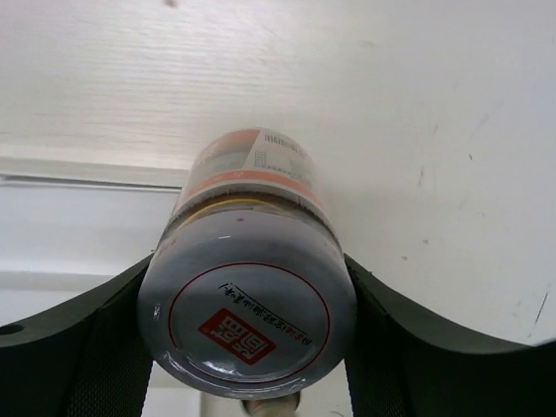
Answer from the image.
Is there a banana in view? No, there isn't.
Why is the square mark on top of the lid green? It's red, not green.
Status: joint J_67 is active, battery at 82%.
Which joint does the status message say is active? The active joint is J_67.
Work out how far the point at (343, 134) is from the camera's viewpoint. About 30.6 cm.
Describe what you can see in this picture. A labelled jar with a shiny grey lid is between two black gripper fingers, with a pale, marked surface behind it.
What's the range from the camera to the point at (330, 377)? About 35.3 cm.
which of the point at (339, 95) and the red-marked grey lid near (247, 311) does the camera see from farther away The point at (339, 95).
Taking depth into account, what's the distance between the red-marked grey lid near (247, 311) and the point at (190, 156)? About 21.6 cm.
